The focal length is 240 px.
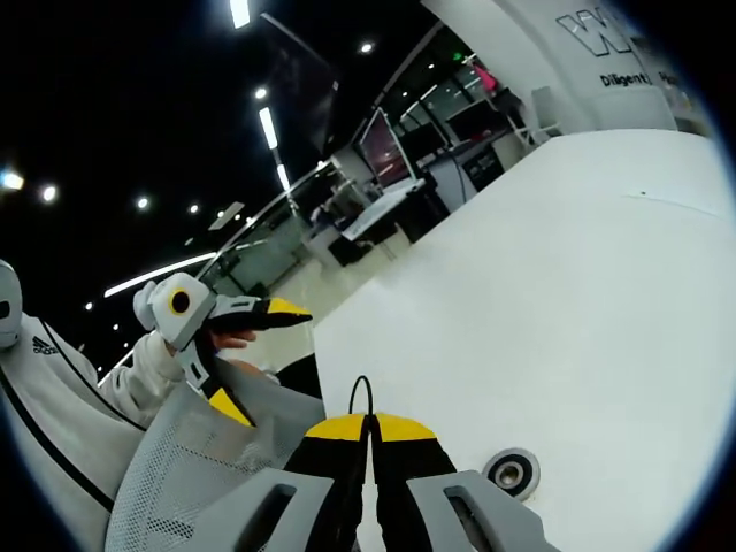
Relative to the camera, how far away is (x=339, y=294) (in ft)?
9.832

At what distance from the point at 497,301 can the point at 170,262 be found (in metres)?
5.264

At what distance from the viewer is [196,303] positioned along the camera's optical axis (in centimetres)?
21.6

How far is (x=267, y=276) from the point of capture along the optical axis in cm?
498.5

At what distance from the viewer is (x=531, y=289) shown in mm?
242

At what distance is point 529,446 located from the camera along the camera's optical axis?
0.405 ft

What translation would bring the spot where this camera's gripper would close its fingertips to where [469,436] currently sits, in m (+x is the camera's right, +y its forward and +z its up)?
(0.078, 0.039, -0.058)

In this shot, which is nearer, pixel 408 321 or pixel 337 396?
pixel 337 396

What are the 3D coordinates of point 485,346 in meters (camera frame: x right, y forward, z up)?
(0.120, 0.230, -0.056)

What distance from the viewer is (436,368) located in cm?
25.2

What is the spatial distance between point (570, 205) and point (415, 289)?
331 mm

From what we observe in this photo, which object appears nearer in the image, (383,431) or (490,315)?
(383,431)

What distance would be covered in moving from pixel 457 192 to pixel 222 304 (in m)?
2.093

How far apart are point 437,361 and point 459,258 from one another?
0.218 meters

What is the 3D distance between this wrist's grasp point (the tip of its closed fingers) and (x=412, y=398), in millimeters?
129

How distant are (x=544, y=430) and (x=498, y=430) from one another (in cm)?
3.9

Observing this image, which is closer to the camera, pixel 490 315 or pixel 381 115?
pixel 490 315

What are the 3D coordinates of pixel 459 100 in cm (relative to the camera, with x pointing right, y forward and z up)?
(127.0, 250.7, 277.0)

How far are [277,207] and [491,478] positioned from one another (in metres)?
5.374

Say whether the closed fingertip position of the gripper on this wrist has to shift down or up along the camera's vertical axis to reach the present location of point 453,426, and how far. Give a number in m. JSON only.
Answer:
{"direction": "down", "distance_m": 0.056}

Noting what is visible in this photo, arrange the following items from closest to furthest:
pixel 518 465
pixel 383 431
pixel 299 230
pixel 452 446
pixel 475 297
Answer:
1. pixel 383 431
2. pixel 518 465
3. pixel 452 446
4. pixel 475 297
5. pixel 299 230

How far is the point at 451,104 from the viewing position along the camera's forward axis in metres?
2.668

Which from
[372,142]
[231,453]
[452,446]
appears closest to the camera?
[452,446]

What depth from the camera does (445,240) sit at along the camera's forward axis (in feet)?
1.639

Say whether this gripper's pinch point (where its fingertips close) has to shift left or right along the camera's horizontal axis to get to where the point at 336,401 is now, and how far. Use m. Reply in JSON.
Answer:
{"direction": "left", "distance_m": 0.051}

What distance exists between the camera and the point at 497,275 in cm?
30.4

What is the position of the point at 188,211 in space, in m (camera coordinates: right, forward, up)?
(-2.998, 2.981, 1.343)
